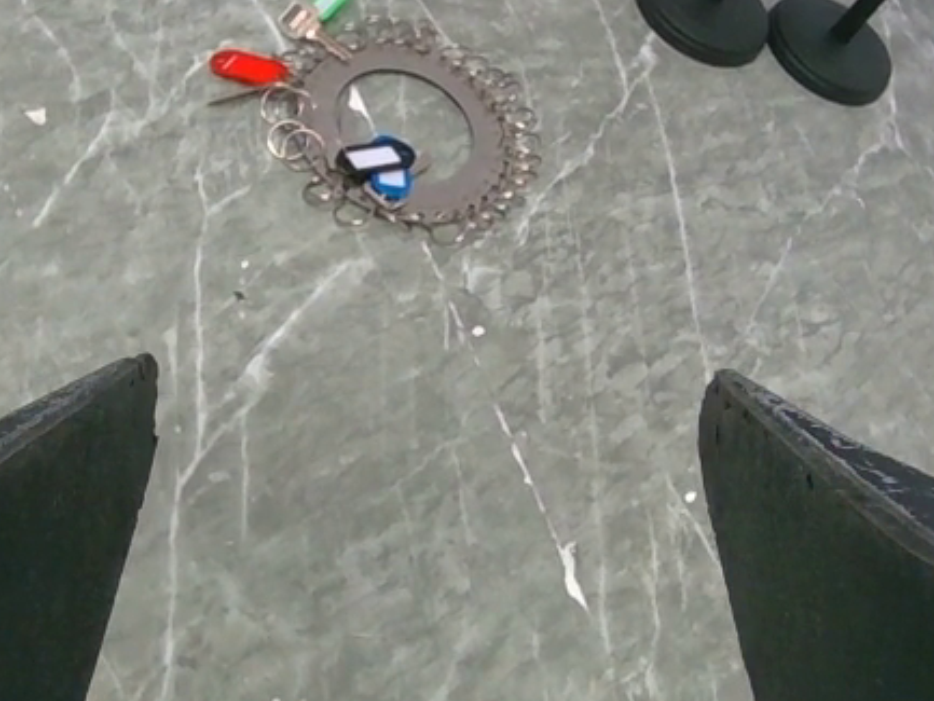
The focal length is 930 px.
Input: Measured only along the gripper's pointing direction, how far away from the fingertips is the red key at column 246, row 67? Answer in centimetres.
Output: 35 centimetres
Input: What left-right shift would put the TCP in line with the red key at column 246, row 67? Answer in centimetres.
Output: Left by 12 centimetres
